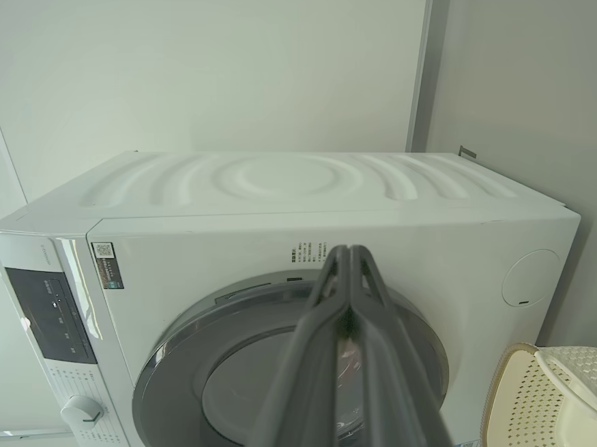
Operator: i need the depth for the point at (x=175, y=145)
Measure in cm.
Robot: 94.9 cm
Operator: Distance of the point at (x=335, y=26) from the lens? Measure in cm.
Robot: 81.9 cm
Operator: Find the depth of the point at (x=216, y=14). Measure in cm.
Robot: 80.4 cm
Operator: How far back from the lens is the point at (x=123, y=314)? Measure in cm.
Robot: 45.1 cm
